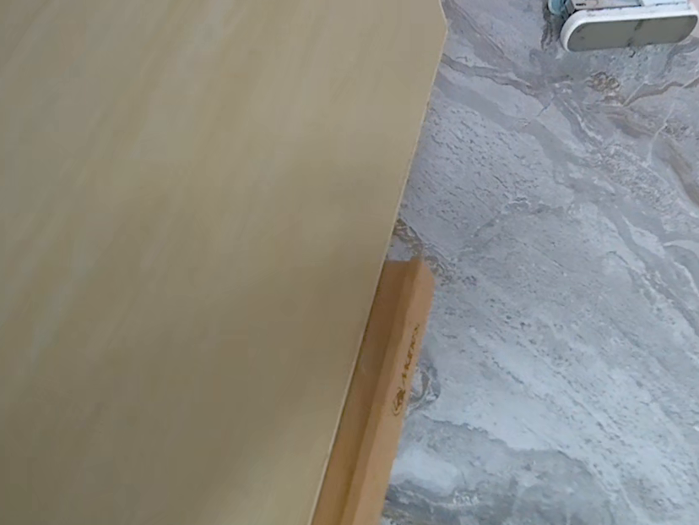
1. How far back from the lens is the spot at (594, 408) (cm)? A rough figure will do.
27 centimetres
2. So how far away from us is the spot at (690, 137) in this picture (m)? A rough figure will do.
0.34 metres
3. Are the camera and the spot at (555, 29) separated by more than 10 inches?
Yes
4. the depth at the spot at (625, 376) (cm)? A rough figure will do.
28 centimetres
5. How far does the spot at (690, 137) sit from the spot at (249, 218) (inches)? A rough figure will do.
12 inches
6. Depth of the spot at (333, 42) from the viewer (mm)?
209 millimetres
